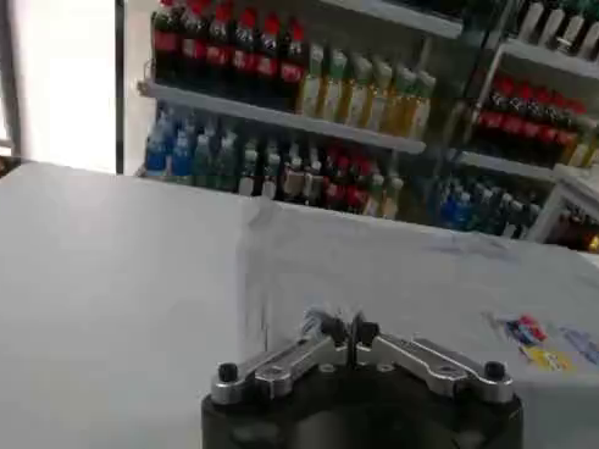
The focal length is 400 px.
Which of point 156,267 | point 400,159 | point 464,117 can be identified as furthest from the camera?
point 400,159

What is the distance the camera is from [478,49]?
1086 millimetres

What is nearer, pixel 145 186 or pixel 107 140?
pixel 145 186

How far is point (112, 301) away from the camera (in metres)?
0.332

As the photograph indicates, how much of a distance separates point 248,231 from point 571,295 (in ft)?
1.360

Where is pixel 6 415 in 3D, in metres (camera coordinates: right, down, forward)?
(-0.167, 0.109, 0.239)

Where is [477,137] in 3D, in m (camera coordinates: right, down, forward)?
(0.615, -0.300, 1.350)

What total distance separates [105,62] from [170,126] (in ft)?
1.942

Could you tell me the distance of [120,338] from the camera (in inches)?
11.88

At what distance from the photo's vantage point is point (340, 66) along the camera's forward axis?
1.198 metres

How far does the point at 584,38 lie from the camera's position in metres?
1.225

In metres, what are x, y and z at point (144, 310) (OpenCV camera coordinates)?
(-0.124, 0.069, 0.331)

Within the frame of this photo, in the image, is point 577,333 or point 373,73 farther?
point 373,73

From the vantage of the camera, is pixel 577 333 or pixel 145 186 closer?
pixel 577 333

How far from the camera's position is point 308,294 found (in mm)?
387

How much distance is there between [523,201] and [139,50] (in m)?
1.388

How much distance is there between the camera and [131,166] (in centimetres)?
126.3

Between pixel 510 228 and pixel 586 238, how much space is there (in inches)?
13.92

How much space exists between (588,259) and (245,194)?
978mm

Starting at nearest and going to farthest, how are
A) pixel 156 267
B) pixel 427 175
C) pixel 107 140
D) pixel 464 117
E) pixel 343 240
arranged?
pixel 156 267
pixel 343 240
pixel 464 117
pixel 427 175
pixel 107 140

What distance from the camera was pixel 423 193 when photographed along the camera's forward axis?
1.317 m

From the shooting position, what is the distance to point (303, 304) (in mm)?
373

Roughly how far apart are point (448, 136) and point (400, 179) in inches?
10.08
